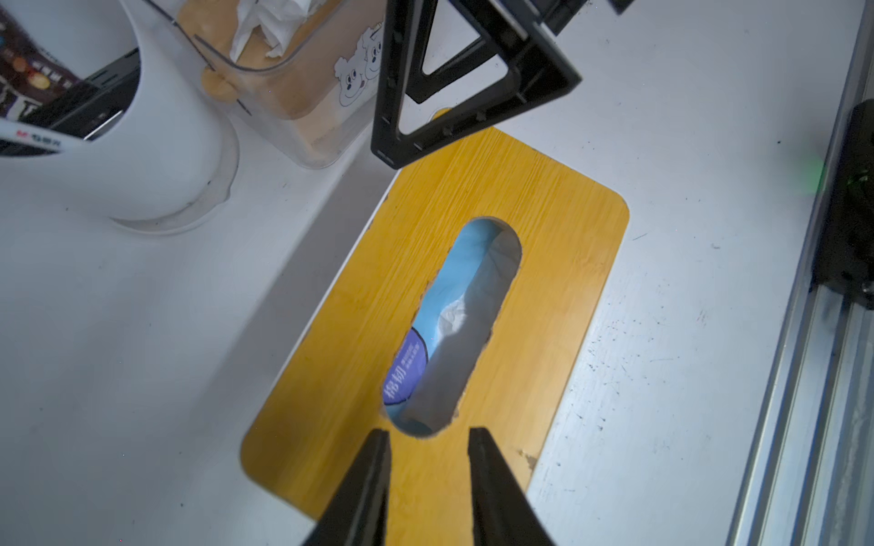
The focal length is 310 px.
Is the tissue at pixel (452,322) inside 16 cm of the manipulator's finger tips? Yes
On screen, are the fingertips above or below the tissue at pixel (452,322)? Below
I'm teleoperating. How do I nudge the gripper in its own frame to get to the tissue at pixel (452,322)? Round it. Right by 1 cm / down by 2 cm / forward by 9 cm
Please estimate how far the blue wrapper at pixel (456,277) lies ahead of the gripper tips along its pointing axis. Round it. 10 cm
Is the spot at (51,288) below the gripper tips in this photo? No
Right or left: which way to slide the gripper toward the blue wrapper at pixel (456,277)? Right
